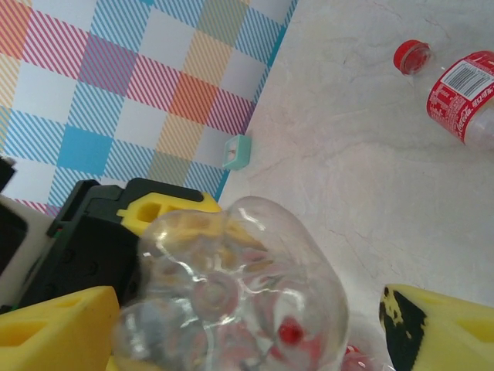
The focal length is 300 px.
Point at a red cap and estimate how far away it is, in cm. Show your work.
Position in the image: (412, 54)
Endpoints: (401, 45), (422, 66)
Span in pixels = sqrt((422 - 401)^2 + (66 - 45)^2) = 30 px
Real span ≈ 3.1 cm
Depth = focal length * real span / span in pixels = 300 * 3.1 / 30 = 31.0 cm
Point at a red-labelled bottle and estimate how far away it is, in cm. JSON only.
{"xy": [453, 80], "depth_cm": 22.9}
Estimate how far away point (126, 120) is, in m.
0.612
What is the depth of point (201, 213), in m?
0.134
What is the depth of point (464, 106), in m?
0.220
